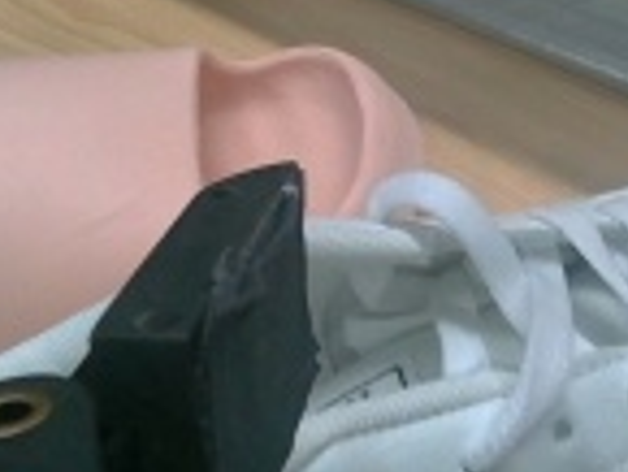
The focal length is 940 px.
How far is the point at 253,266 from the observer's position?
0.279ft

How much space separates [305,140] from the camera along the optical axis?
28.9 cm

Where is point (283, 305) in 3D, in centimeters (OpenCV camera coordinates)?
(-0.2, 0.7, 9.3)

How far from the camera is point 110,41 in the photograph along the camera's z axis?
0.393 meters

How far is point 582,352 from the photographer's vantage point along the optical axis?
0.151m

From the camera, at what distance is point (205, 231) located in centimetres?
9.0

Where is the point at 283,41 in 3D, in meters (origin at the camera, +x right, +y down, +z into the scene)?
(-0.010, -0.075, 0.367)

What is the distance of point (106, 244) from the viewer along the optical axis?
238mm

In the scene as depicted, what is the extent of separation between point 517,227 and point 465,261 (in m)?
0.014

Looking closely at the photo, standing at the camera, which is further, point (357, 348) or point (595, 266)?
point (357, 348)

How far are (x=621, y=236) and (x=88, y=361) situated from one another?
0.124 meters

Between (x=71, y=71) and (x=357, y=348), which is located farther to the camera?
(x=71, y=71)

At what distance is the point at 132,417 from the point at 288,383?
22mm

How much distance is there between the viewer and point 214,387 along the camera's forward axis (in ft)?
0.248

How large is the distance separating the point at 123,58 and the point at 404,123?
82mm

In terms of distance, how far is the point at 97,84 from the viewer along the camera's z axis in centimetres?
26.3

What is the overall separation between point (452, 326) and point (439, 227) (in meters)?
0.019

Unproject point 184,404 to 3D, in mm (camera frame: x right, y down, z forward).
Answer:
(-9, 12, 74)

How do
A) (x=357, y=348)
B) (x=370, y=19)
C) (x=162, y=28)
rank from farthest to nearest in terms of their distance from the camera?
(x=162, y=28) → (x=370, y=19) → (x=357, y=348)

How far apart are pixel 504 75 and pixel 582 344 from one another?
0.186m

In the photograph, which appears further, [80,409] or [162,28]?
[162,28]

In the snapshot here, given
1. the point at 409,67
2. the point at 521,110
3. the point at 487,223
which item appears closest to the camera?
the point at 487,223

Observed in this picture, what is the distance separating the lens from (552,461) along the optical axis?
0.139 metres
